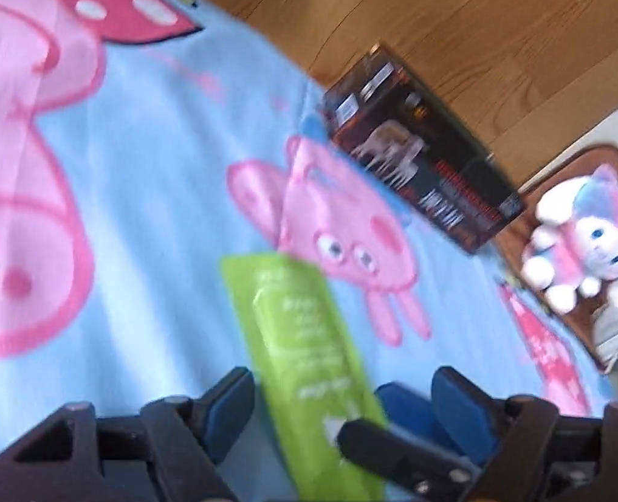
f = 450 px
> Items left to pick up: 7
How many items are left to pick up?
7 items
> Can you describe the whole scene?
A gripper is over a cloth printed with cartoon pigs, with a flat packet close to its fingers. A dark box lies further back, near a wooden floor. A soft toy sits on a brown surface at the right.
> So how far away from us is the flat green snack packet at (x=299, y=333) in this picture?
18.2 centimetres
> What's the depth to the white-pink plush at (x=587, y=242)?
51.8 centimetres
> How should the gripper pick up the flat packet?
Pinch it gently by its edges so the packet isn't crushed or torn.
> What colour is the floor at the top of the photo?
Wood brown
